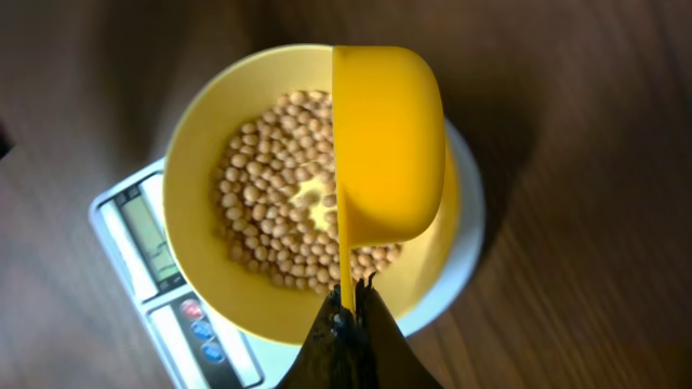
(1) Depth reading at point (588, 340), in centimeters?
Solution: 21.6 cm
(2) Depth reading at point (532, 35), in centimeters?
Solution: 20.6 cm
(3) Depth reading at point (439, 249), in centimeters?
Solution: 15.1 cm
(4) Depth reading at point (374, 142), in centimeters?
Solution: 9.4 cm
